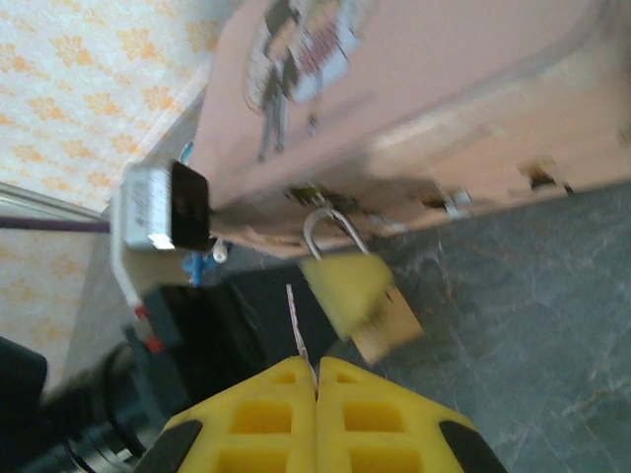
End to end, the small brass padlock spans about 0.072 m.
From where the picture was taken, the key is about 0.152 m away.
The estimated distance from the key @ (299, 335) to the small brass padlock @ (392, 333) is 0.043 m.
